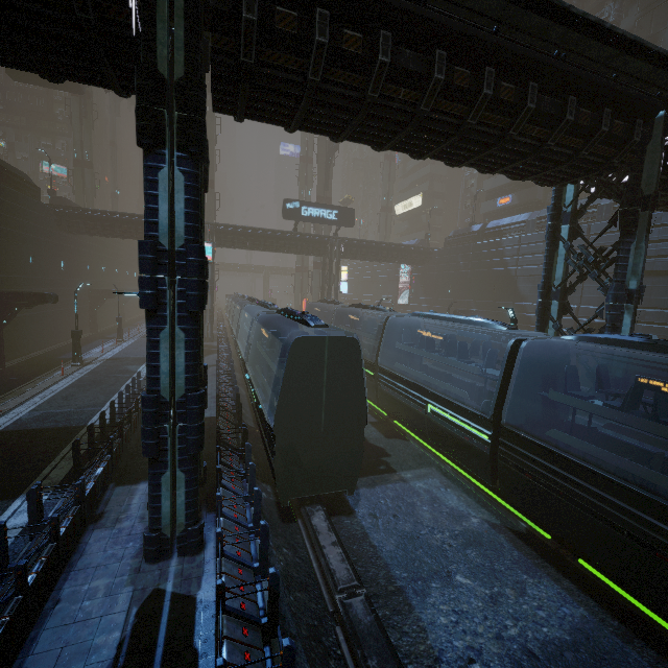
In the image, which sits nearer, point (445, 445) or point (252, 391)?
point (445, 445)

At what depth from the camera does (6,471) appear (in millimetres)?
10172

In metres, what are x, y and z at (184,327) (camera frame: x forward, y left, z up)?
(6.68, 3.00, 0.14)

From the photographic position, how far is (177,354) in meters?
6.70

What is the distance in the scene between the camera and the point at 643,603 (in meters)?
7.68

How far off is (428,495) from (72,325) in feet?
123

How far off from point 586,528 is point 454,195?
67505mm

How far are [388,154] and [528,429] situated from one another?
61.0 metres

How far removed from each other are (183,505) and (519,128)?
39.5 feet

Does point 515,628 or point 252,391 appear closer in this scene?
point 515,628

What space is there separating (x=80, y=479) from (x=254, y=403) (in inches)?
266

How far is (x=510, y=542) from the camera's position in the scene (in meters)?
9.84

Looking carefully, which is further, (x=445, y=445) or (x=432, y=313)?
(x=432, y=313)

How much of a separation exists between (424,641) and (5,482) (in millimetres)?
11806

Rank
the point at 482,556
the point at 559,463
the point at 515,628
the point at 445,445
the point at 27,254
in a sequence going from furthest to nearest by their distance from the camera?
the point at 27,254 > the point at 445,445 > the point at 482,556 > the point at 559,463 > the point at 515,628

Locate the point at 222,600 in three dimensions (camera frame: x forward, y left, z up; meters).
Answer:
(5.28, 1.76, -4.21)

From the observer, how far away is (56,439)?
485 inches

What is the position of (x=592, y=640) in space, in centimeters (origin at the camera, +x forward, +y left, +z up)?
(707, -547, -648)

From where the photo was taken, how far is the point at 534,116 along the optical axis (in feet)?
28.5

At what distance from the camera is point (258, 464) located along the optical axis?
1255 centimetres

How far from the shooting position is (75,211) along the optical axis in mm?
29578

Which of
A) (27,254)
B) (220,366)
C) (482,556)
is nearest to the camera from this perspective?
(482,556)

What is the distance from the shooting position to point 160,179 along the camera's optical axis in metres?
6.21
